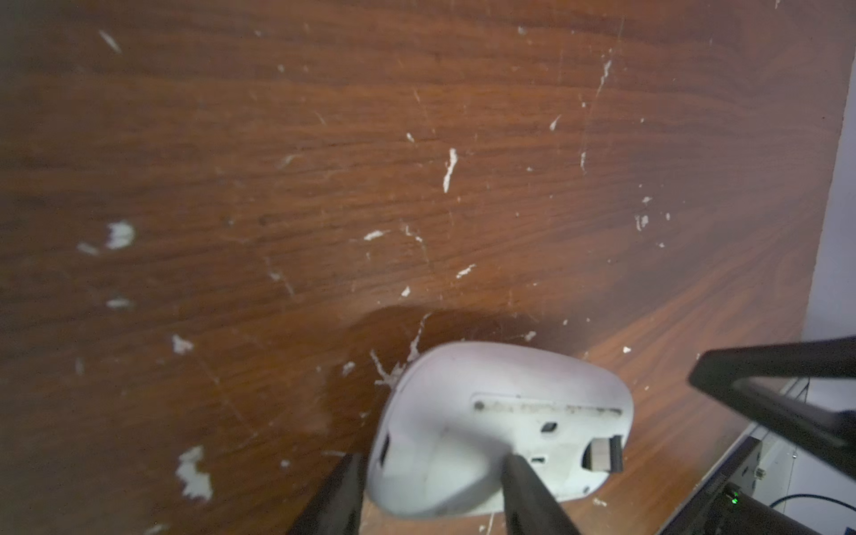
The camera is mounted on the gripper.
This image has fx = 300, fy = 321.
L/R offset to the white mouse near column 483, row 402 from the tips? -> right 1.6 cm
How far should the fingers shift up or down, in the wrist frame, to be in line with the white mouse near column 483, row 402? -> up 1.8 cm
